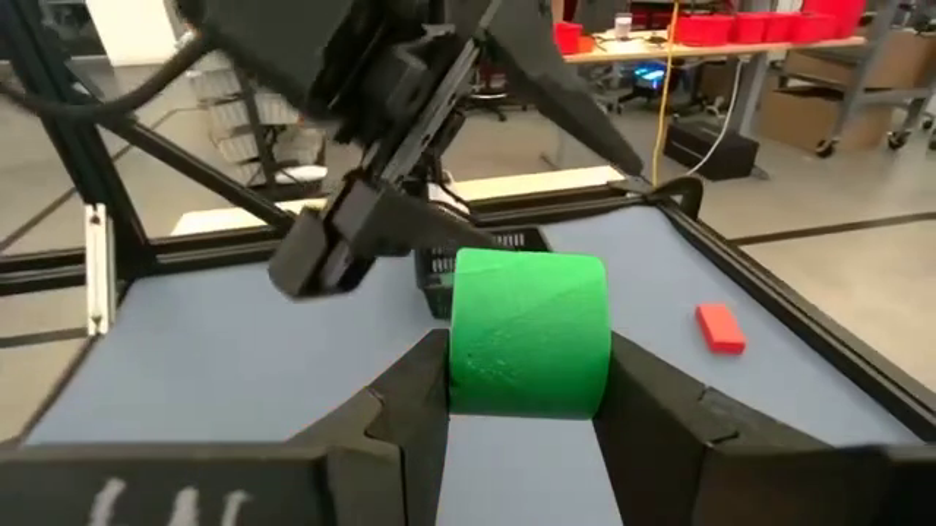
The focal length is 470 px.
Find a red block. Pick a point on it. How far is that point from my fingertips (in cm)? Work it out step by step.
Where the fingertips would meet: pixel (515, 346), depth ≈ 10.9 cm
Red block: pixel (717, 320), depth ≈ 46.8 cm
Forward = object depth - fingertip depth = 46.8 - 10.9 = 35.9 cm
Right of the fingertips ≈ 23.6 cm
Down from the fingertips ≈ 3.6 cm
Distance = √(forward² + right² + down²) = √(35.9² + 23.6² + 3.6²) = 43.1 cm
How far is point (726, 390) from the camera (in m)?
0.412
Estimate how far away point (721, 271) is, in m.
0.558
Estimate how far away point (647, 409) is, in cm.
7.3
